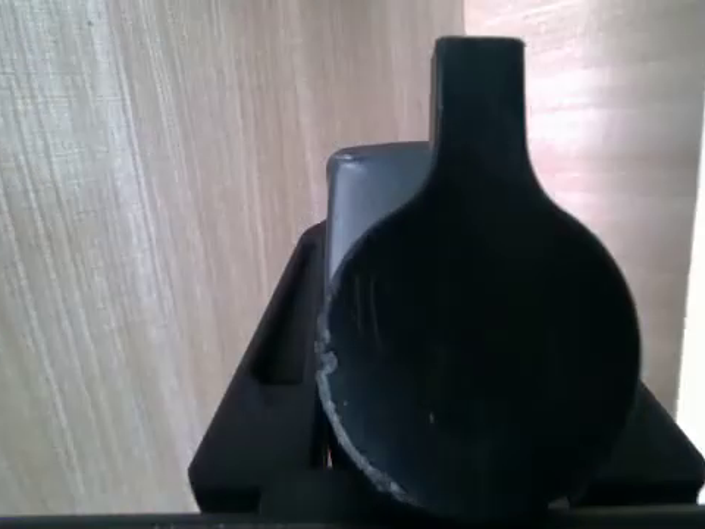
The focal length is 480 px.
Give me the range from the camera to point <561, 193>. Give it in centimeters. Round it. 43 centimeters from the camera.
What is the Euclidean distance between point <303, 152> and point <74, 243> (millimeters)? Roughly 165 millimeters in a straight line.
